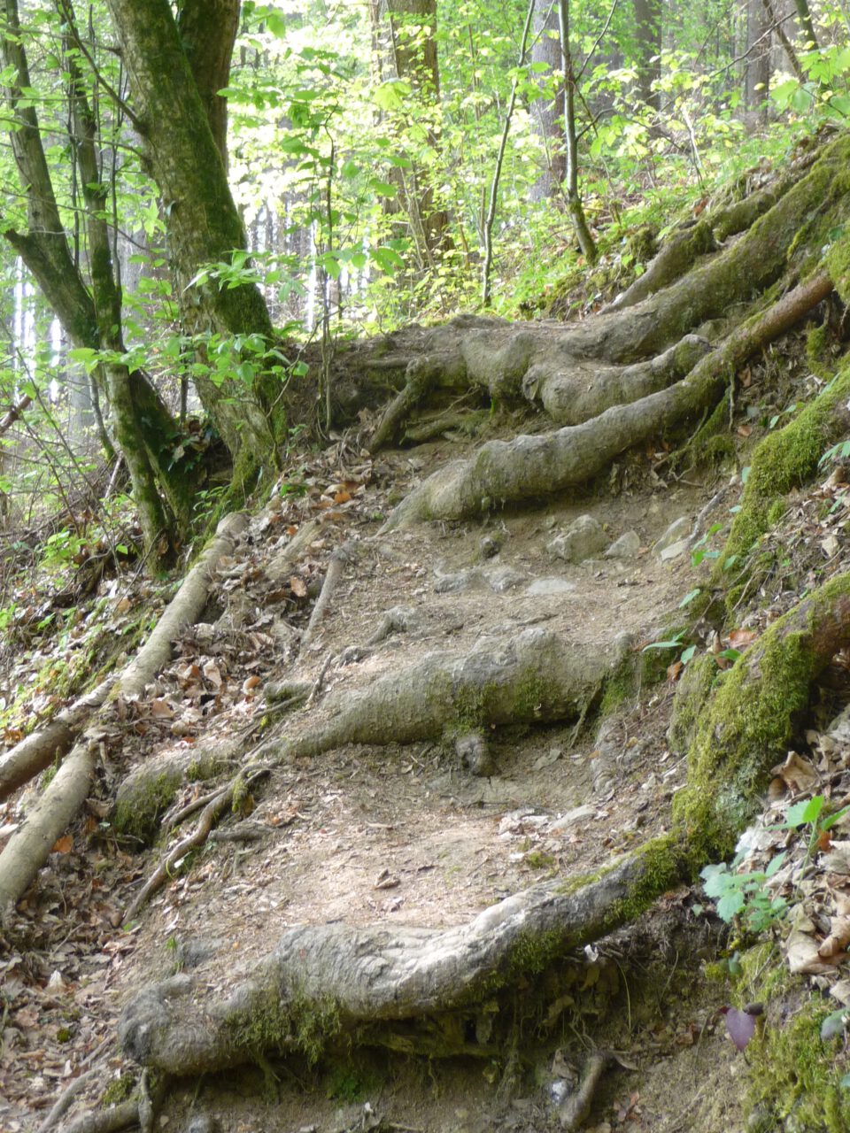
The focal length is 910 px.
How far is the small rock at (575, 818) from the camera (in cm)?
351.8
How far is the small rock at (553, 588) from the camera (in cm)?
535.5
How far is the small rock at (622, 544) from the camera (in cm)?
544.5
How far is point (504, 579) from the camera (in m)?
5.594
